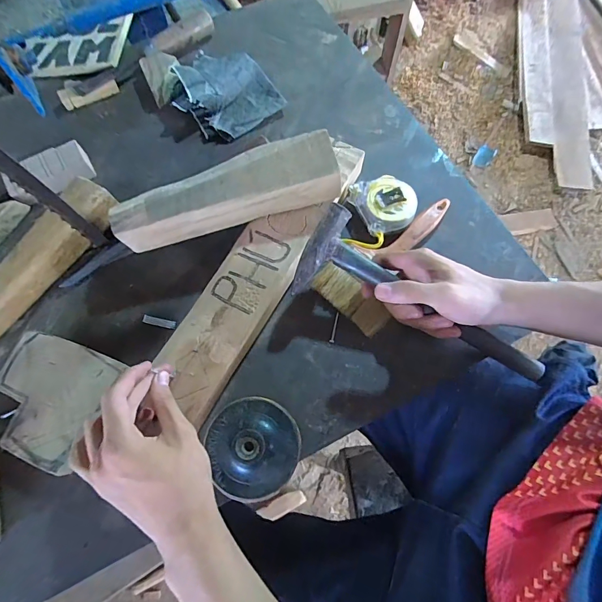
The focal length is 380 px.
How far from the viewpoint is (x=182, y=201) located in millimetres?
394

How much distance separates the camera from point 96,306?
427mm

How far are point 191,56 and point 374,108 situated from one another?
0.282 metres

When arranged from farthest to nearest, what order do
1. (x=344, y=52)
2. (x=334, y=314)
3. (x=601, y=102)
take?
(x=601, y=102) > (x=344, y=52) > (x=334, y=314)

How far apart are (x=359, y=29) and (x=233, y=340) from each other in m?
1.332

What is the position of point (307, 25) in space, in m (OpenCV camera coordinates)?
(0.010, -0.429, 0.597)

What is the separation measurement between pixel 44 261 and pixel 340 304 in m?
0.322

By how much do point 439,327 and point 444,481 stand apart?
169 mm

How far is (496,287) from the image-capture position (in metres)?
0.359

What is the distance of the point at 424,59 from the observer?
1.590 meters

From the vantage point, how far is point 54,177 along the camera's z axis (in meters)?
0.465

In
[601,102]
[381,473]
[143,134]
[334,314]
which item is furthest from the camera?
[601,102]

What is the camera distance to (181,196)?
39.6cm

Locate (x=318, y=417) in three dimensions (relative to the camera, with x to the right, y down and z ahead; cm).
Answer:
(1.8, 11.6, 38.3)

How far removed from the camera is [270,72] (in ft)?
1.811

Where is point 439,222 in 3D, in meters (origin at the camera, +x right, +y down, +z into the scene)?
(0.162, -0.092, 0.450)

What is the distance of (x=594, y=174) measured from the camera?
1399 mm

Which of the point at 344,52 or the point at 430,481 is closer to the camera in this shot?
the point at 430,481

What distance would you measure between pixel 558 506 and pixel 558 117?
5.269ft

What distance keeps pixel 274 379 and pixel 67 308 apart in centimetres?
24.4

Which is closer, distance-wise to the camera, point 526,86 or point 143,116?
point 143,116

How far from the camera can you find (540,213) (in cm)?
133.8

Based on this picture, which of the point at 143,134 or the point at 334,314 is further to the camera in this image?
the point at 143,134
